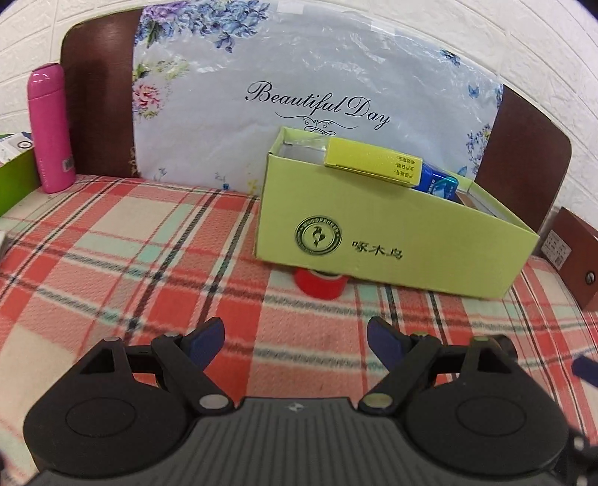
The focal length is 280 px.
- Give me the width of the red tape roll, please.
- 2.2 centimetres
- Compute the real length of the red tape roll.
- 4.2 centimetres
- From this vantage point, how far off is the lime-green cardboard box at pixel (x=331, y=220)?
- 20.4 centimetres
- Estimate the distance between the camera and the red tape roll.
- 22.7 centimetres
